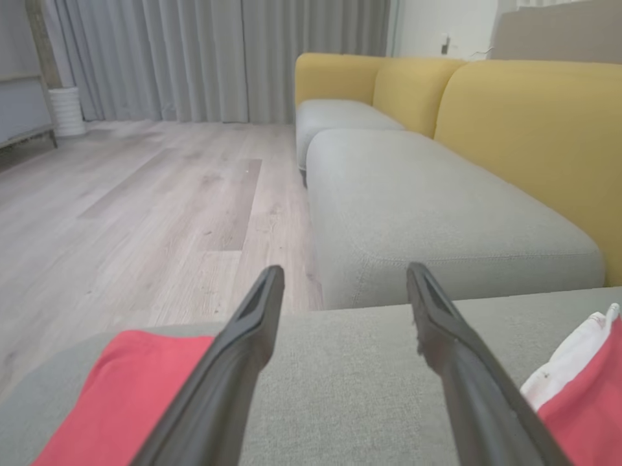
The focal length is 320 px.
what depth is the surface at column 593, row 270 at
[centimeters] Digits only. 59.3
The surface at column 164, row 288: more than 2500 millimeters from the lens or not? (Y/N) N.
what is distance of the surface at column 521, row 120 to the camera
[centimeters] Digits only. 91.2
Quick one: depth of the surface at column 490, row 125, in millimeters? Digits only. 1066
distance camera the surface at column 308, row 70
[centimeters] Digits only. 257.4
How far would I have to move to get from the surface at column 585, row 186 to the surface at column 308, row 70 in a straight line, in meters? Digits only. 2.325
